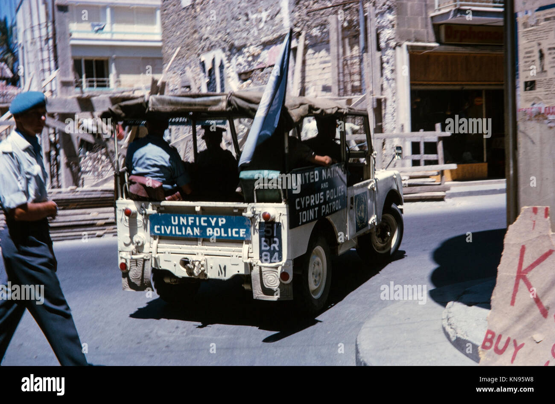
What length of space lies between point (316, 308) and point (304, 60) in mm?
13689

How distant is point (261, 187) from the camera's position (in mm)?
5176

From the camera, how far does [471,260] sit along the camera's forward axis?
25.1 ft

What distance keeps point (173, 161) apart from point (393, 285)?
296 cm

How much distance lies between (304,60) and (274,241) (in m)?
14.0

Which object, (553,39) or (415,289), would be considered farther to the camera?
(415,289)

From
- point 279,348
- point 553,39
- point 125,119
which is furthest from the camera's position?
point 125,119

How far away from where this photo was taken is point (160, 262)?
5.62 m

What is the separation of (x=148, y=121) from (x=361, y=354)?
318 cm

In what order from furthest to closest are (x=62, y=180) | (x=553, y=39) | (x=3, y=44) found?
(x=3, y=44)
(x=62, y=180)
(x=553, y=39)

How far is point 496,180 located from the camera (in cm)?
1681

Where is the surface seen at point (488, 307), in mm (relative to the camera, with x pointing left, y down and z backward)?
(-1743, 871, -4680)

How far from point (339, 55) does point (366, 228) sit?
11.0 m

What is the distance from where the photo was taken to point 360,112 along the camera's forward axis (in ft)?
22.8

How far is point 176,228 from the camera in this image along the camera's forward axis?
5.56 meters

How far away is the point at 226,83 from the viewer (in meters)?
22.3

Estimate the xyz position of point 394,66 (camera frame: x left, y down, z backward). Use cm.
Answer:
(-335, -388, -1619)

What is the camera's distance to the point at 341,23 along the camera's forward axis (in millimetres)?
16797

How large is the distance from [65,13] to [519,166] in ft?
43.0

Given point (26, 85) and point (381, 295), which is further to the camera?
point (26, 85)

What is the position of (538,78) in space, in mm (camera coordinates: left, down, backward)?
(-1857, -876, -4023)

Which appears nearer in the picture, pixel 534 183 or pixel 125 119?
pixel 534 183

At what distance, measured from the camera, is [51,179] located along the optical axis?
16.1 meters
